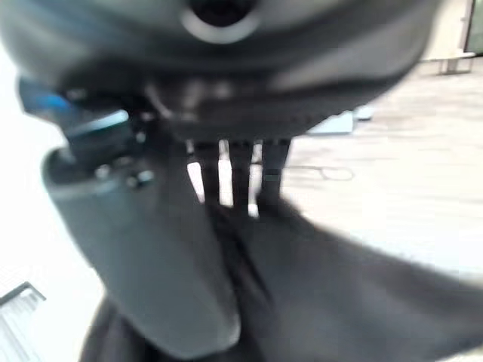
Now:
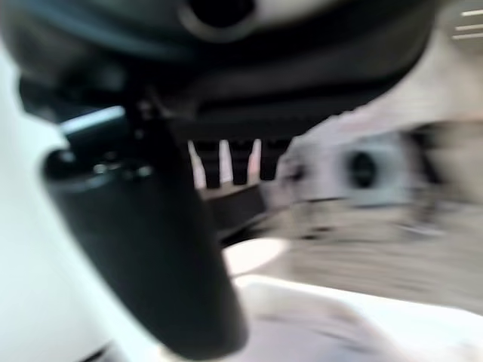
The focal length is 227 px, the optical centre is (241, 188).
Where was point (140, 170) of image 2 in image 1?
on the gripper
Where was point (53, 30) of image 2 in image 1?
on the gripper
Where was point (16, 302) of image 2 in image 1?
out of view
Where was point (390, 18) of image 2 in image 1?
on the gripper
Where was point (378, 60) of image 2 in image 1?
on the gripper
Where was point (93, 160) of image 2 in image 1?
on the gripper
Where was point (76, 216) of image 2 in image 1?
on the gripper
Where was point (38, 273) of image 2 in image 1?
out of view
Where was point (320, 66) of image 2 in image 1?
on the gripper
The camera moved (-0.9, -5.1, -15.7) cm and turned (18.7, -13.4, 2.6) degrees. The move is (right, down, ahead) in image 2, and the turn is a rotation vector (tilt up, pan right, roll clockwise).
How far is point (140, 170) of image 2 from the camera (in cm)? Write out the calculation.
Same point in image 1: it moves with the camera, so can't triangulate
Depth ≈ 7.5 cm
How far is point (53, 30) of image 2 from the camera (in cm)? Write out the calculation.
Same point in image 1: it moves with the camera, so can't triangulate
Depth ≈ 6.7 cm
